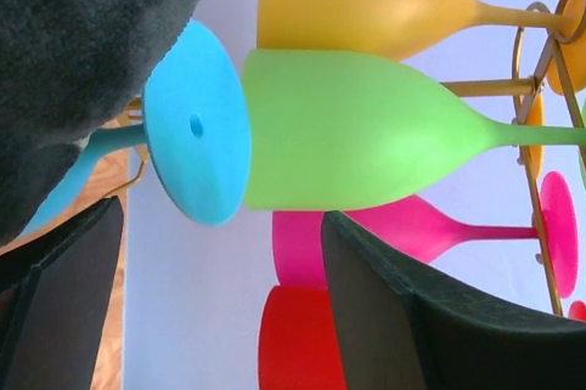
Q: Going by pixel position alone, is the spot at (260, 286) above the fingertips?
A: no
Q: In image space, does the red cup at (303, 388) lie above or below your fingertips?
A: below
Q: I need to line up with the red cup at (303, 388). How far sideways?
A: right 1.8 inches
